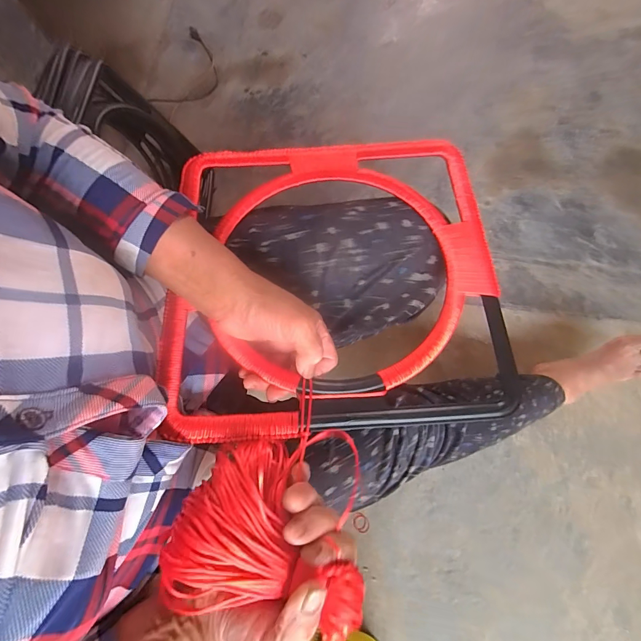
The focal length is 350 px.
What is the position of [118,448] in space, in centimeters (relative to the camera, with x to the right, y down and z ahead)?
(-12.8, 8.1, 22.0)

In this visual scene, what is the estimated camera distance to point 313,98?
3.318ft

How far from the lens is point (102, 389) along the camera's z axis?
0.22 metres

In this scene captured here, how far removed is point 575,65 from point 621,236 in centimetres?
57.5

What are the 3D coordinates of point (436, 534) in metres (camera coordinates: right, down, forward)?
(0.217, 0.401, 0.650)

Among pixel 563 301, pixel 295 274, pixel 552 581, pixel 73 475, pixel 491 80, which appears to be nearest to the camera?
pixel 73 475

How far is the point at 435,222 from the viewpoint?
1.254 ft

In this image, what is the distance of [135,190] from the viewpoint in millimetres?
293

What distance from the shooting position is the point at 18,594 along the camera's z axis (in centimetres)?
17.1

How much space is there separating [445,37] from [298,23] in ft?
1.54

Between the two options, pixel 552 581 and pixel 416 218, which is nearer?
pixel 416 218

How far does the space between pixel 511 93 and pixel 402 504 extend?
115.2 cm

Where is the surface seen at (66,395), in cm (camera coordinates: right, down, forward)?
(-15.1, 4.5, 20.6)

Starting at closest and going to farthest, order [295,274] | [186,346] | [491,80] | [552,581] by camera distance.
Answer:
[186,346]
[295,274]
[552,581]
[491,80]

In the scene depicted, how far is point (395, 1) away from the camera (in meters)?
1.15

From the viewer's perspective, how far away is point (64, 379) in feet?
0.68

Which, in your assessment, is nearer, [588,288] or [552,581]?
[552,581]

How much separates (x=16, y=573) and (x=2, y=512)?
0.097 ft

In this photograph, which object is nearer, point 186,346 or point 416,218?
point 186,346

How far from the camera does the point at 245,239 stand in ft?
1.21

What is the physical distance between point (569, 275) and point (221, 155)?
843mm

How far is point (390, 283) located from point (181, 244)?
0.708 ft

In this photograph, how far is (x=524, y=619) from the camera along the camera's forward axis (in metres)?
0.61
